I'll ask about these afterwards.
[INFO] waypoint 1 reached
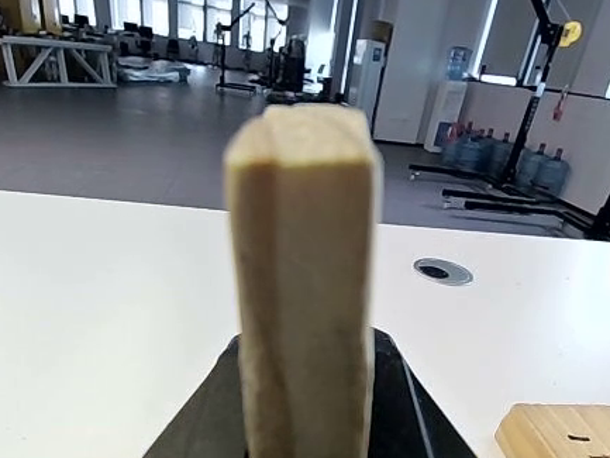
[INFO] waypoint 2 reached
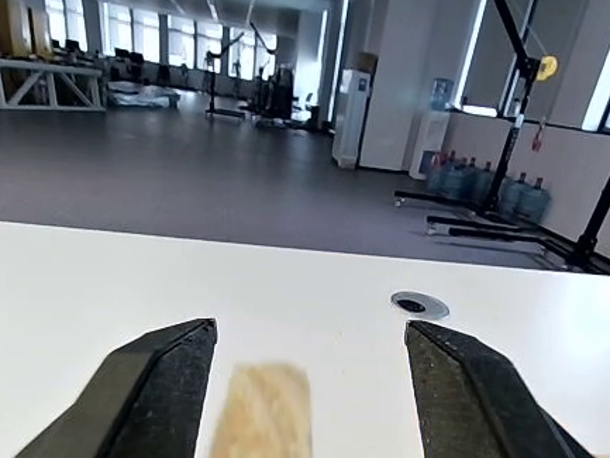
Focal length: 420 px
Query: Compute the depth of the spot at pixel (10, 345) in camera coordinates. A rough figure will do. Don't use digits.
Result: Twenty-seven centimetres.
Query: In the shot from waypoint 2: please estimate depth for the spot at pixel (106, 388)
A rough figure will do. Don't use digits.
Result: Six centimetres.
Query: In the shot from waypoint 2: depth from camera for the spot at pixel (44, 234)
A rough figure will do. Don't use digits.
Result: Forty-four centimetres.
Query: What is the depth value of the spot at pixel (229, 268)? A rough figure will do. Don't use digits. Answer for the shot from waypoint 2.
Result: Forty-three centimetres.
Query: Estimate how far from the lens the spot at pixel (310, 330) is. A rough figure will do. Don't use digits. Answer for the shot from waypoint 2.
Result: Thirty-three centimetres.
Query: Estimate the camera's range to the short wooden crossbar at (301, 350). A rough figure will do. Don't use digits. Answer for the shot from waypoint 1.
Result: Five centimetres.
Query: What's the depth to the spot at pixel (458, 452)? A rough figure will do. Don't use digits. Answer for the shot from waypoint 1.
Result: Six centimetres.
